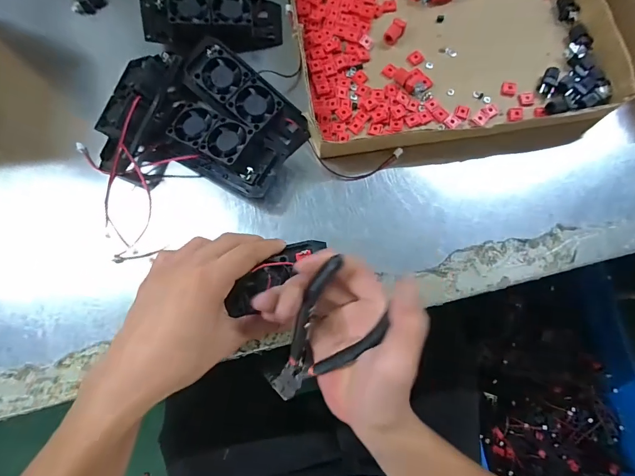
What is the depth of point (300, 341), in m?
0.247
